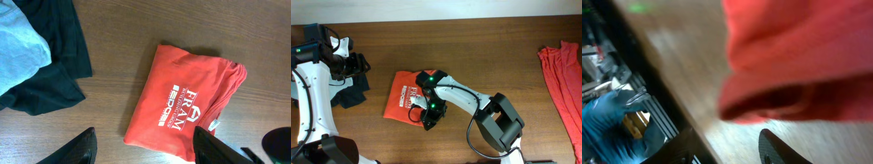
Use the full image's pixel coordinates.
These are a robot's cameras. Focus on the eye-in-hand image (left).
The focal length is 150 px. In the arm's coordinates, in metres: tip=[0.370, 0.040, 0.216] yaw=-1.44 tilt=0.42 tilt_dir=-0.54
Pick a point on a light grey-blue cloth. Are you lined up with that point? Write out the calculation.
Light grey-blue cloth: at (18, 36)
Spot straight below the gripper: (116, 84)
Gap right in the picture ~ -0.134 m
Gap up in the picture ~ 0.080 m
Picture right, in the arm's axes = (cos(yaw), sin(yaw)) = (cos(-1.44), sin(-1.44)) = (0.130, -0.991)
Picture up, in the arm's axes = (-sin(yaw), cos(yaw)) = (0.991, 0.130)
Move = gap right * picture right + gap up * picture up = -0.134 * (0.130, -0.991) + 0.080 * (0.991, 0.130) = (0.062, 0.143) m
New position = tip + move = (0.370, 0.040) + (0.062, 0.143) = (0.432, 0.183) m
Length of the move = sqrt(0.062**2 + 0.143**2) = 0.156 m
Lined up (within 0.02 m)? 0.156 >= 0.02, so no
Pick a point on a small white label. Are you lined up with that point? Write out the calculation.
Small white label: at (214, 123)
Spot straight below the gripper: (116, 84)
Gap right in the picture ~ 0.232 m
Gap up in the picture ~ -0.101 m
Picture right, in the arm's axes = (cos(yaw), sin(yaw)) = (cos(-1.44), sin(-1.44)) = (0.130, -0.991)
Picture up, in the arm's axes = (-sin(yaw), cos(yaw)) = (0.991, 0.130)
Move = gap right * picture right + gap up * picture up = 0.232 * (0.130, -0.991) + (-0.101) * (0.991, 0.130) = (-0.070, -0.243) m
New position = tip + move = (0.370, 0.040) + (-0.070, -0.243) = (0.300, -0.203) m
Length of the move = sqrt((-0.070)**2 + (-0.243)**2) = 0.253 m
Lined up (within 0.02 m)? 0.253 >= 0.02, so no
